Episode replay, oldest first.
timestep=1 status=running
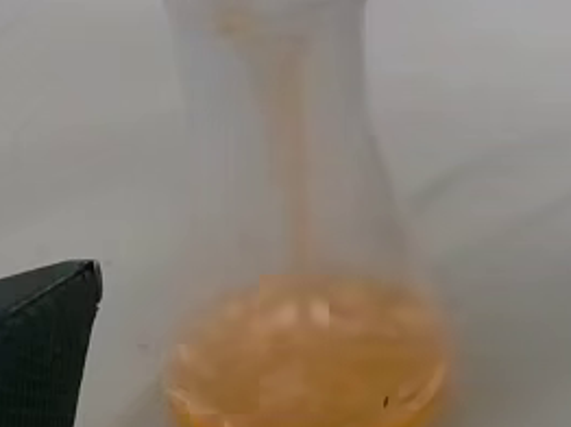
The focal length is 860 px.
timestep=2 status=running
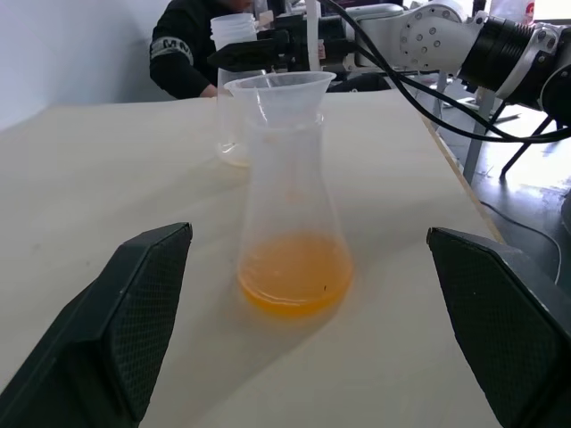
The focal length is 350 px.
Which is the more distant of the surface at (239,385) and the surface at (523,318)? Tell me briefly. Farther: the surface at (239,385)
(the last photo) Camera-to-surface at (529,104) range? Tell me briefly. Depth: 319 millimetres.
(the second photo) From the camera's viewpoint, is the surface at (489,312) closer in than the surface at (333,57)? Yes.
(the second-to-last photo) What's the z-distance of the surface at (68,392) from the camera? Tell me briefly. The surface at (68,392) sits about 90 millimetres away.
